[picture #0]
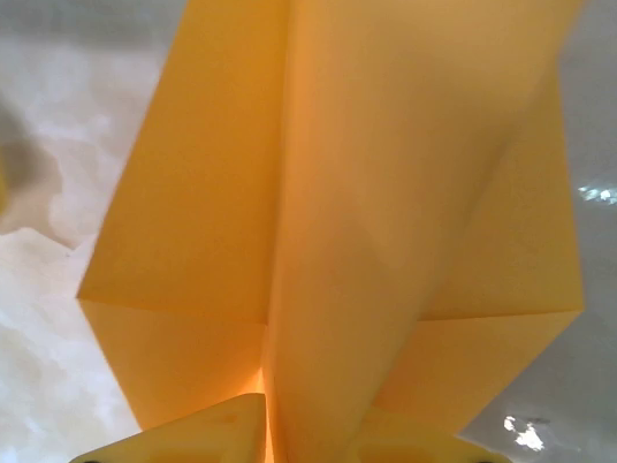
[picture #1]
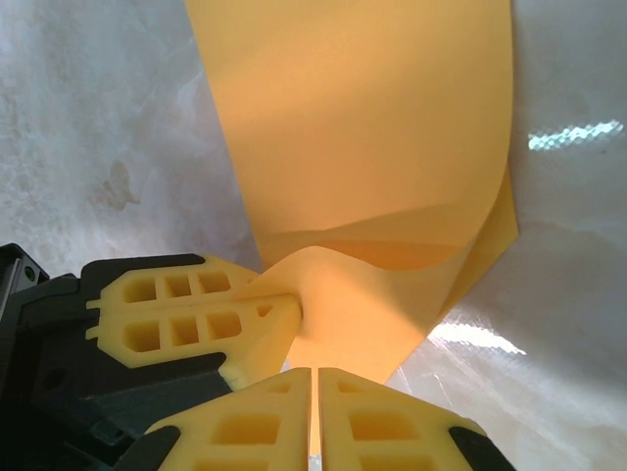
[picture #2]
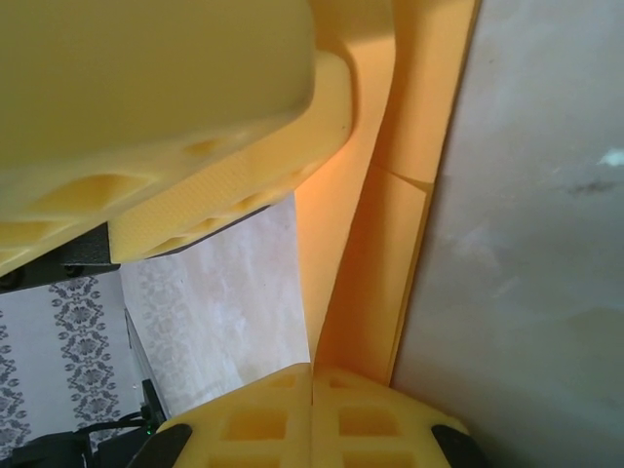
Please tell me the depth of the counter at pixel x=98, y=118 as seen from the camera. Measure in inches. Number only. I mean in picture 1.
8.2
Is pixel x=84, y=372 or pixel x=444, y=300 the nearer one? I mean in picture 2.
pixel x=444, y=300
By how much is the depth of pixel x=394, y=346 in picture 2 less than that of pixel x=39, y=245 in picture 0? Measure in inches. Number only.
1.6
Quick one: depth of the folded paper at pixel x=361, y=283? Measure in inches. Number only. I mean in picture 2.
3.2
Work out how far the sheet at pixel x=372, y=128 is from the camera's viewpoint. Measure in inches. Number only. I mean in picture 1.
4.0
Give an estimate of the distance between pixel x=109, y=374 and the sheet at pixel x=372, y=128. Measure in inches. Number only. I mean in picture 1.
3.6
